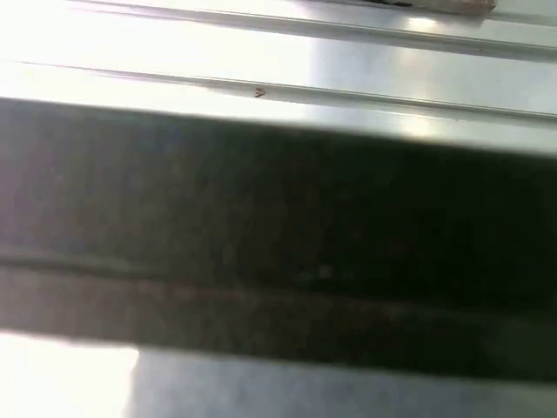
Input: What's the depth of the surface at [361, 77] in this frame?
(A) 33 mm (B) 197 mm (C) 109 mm (D) 60 mm
Output: (B) 197 mm
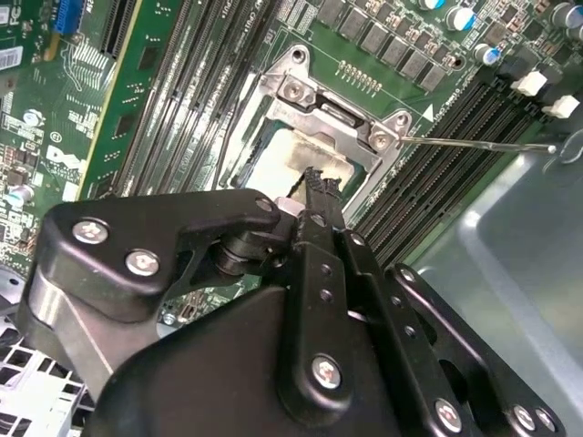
Input: What's the depth of the surface at [478, 45] in this frame?
(A) 150 mm (B) 73 mm (C) 308 mm
Output: (A) 150 mm
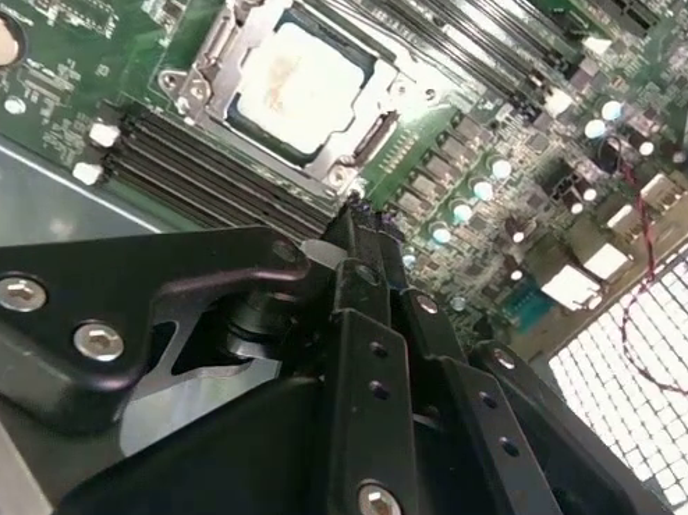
Input: What's the depth of the surface at [472, 393] in this frame?
(A) 57 mm (B) 150 mm (C) 93 mm (D) 35 mm
Output: (C) 93 mm
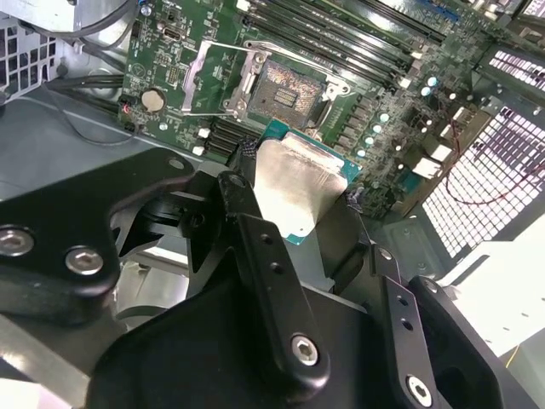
Input: What's the depth of the surface at [487, 145] in this frame?
(A) 43 mm (B) 149 mm (C) 278 mm (D) 80 mm
Output: (C) 278 mm
